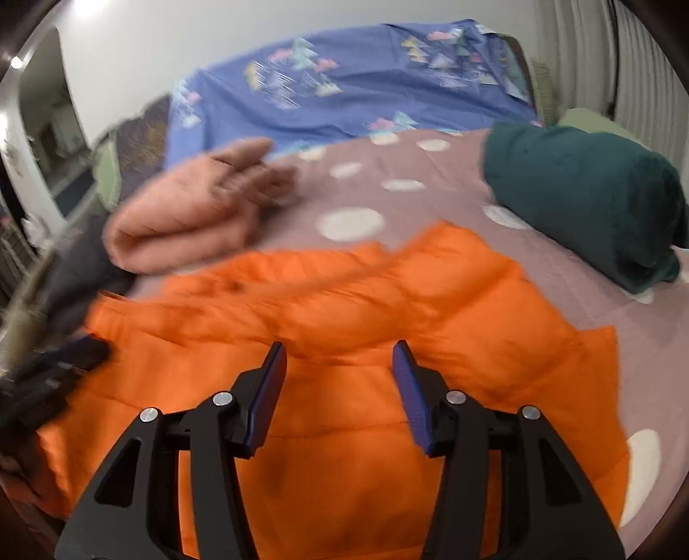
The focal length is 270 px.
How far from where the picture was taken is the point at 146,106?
30.70 inches

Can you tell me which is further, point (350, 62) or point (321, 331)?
point (350, 62)

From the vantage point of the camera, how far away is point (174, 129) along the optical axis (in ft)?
2.64

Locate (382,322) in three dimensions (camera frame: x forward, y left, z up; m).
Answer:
(0.137, -0.022, -0.021)

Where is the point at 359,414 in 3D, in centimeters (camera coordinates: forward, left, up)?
(10.7, -0.8, -5.8)

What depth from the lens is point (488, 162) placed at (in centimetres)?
29.7

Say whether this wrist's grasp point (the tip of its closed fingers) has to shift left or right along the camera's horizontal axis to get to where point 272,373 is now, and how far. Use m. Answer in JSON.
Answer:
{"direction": "left", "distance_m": 0.027}

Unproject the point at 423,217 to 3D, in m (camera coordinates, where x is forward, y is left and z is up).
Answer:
(0.300, -0.099, 0.078)

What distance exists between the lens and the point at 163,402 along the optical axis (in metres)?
0.11

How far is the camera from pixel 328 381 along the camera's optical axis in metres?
0.12

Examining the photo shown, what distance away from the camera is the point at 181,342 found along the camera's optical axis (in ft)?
0.45

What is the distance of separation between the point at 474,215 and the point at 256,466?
1.092 feet

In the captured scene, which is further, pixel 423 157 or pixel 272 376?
pixel 423 157

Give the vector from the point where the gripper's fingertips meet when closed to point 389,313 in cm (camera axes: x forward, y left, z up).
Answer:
(1.0, -2.5, 2.0)

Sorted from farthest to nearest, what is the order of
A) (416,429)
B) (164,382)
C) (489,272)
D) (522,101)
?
(522,101)
(489,272)
(164,382)
(416,429)

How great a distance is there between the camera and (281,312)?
0.15 meters

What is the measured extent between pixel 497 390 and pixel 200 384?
0.15 meters

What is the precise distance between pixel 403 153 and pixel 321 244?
0.38 meters

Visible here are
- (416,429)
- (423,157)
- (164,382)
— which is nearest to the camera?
(416,429)

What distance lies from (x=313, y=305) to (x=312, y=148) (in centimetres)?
67.3

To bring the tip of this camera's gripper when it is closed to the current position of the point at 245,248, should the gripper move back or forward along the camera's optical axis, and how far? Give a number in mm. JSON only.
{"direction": "forward", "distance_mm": 146}

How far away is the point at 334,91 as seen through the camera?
742mm

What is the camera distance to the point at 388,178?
447 mm

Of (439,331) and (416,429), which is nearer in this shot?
(416,429)

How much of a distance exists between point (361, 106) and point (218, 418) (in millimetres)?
942

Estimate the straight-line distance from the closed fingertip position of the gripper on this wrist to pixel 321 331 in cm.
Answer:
1.8

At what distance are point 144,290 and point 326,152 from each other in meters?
0.56
